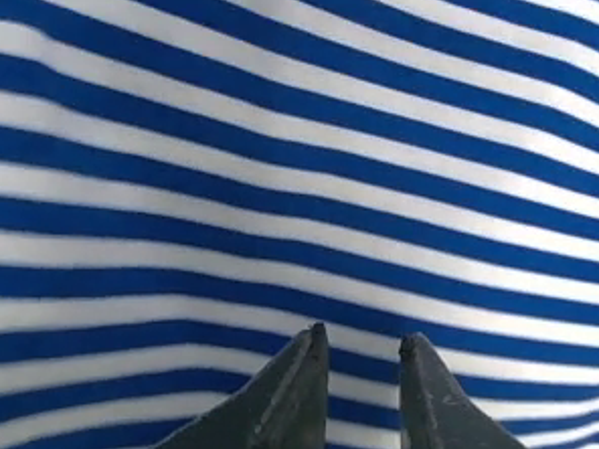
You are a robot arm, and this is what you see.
How far does pixel (17, 83) lie from the point of view of this shot? Reply in plain English. Answer: In this image, the depth of pixel (17, 83) is roughly 13.7 cm.
I need to know which of pixel (27, 110) and pixel (478, 334) is farther from the camera. Reply in plain English. Answer: For pixel (27, 110) versus pixel (478, 334), the deeper object is pixel (478, 334).
What distance separates pixel (29, 300) from the camera? Reply in plain English. Answer: From where the picture was taken, pixel (29, 300) is about 14.5 cm away.
Camera-to-pixel (506, 37) range? Reply in plain English. Answer: From the lens, pixel (506, 37) is about 16.9 cm away.
